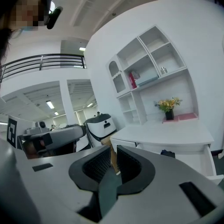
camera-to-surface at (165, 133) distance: 0.454 m.
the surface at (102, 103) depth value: 1.776 m.
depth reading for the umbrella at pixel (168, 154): 0.298 m.
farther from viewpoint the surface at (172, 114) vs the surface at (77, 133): The surface at (172, 114).
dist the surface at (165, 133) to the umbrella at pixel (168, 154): 0.204 m.
